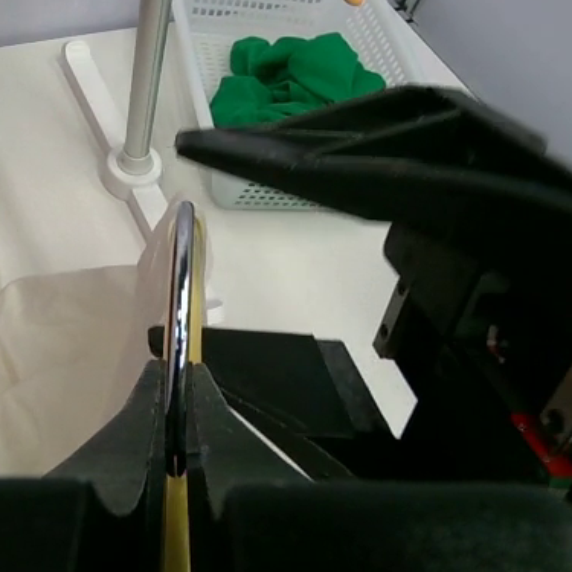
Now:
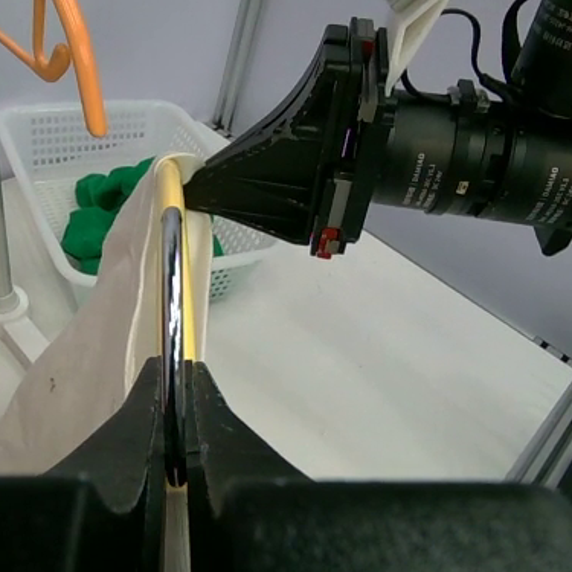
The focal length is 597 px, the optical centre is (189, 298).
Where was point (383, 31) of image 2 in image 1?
out of view
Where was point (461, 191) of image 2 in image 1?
moved
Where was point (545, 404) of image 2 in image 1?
out of view
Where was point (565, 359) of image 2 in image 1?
out of view
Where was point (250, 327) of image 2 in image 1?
hidden
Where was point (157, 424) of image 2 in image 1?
on the gripper
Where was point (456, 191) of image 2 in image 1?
moved
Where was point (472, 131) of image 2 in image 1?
out of view
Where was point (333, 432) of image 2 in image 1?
hidden
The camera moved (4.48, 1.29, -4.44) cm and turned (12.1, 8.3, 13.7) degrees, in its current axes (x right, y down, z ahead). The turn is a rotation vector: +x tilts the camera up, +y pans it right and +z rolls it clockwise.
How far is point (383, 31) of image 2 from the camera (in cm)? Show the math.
Match in image 1: out of view, so can't triangulate
Estimated depth ~ 25.6 cm
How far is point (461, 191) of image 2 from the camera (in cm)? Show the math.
Match in image 1: it moved, so can't triangulate
Estimated depth ~ 27.7 cm
